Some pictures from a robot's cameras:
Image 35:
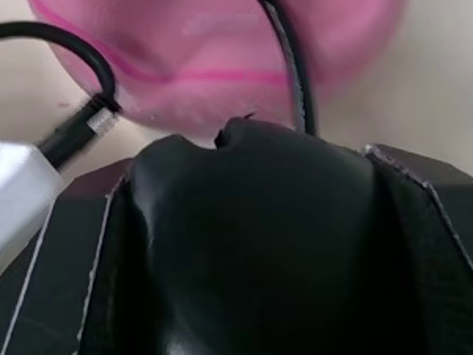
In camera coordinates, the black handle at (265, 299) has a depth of 7 cm.
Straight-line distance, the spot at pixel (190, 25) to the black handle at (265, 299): 21 cm.
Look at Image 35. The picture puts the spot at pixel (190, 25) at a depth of 26 cm.
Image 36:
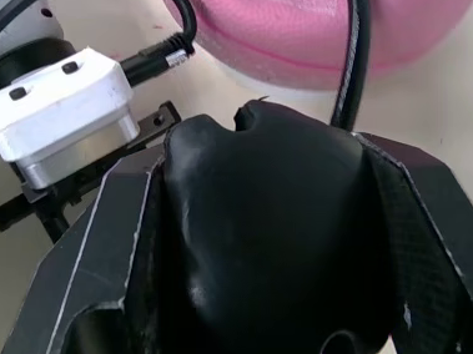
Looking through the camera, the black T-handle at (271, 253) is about 7 cm away.
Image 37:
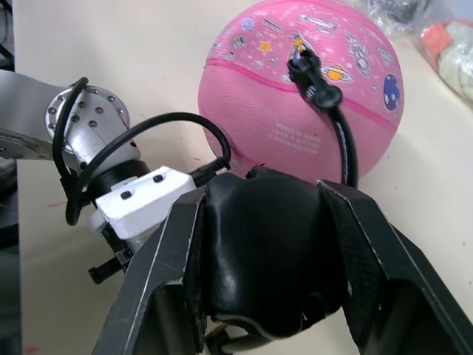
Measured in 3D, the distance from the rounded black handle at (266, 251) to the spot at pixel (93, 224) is 16 cm.
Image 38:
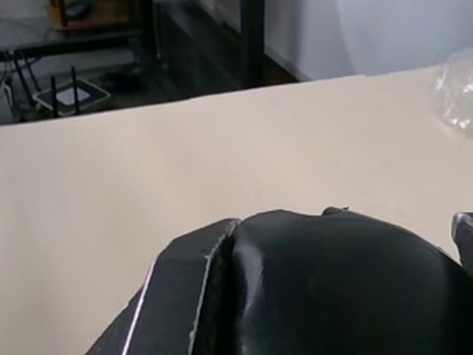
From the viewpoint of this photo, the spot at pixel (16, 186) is 66 cm away.
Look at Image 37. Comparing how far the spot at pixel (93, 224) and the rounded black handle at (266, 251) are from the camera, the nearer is the rounded black handle at (266, 251).
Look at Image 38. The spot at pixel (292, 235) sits 8 cm from the camera.
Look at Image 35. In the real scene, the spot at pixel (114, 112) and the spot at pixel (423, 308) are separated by 15 cm, point to point.
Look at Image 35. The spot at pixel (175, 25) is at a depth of 26 cm.
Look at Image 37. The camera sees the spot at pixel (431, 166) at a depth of 35 cm.
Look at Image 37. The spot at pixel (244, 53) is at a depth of 22 cm.
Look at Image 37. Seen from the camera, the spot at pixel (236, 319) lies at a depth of 7 cm.
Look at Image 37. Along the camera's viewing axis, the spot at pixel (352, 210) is 7 cm out.
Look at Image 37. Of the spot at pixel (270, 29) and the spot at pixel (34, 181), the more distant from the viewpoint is the spot at pixel (34, 181).
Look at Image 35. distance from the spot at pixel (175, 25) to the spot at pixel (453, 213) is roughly 21 cm
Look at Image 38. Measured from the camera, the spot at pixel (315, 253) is 8 cm away.
